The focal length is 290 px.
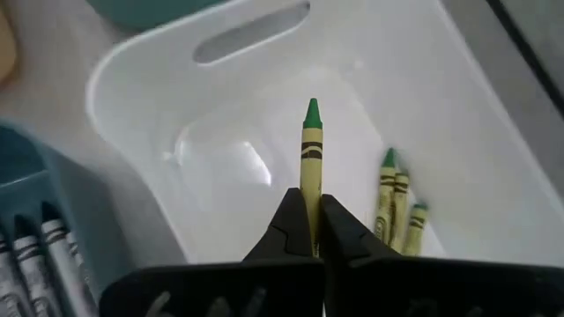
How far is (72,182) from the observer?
0.12m

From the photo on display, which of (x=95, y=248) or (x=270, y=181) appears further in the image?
(x=270, y=181)

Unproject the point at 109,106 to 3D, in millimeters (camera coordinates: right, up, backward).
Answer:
(-62, 18, -100)

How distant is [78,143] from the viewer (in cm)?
16.5

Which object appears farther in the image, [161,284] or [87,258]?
[87,258]

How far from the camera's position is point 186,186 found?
0.547ft

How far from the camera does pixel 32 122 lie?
0.16 meters

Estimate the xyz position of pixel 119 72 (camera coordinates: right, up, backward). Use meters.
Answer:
(-0.057, 0.030, -0.098)

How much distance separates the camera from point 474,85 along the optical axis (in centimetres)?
11.7

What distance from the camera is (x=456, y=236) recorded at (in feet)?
0.57

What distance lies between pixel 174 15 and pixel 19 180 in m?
0.12

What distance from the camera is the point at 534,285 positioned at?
0.121 ft

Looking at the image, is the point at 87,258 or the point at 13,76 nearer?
the point at 87,258

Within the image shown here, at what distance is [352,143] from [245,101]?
7.5 centimetres

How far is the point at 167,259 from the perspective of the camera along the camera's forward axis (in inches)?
6.37

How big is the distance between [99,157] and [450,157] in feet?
0.65

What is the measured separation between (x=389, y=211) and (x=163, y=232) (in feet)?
0.45

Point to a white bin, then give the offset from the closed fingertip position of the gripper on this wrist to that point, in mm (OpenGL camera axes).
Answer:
[159, 97], offset (-69, 47, -23)
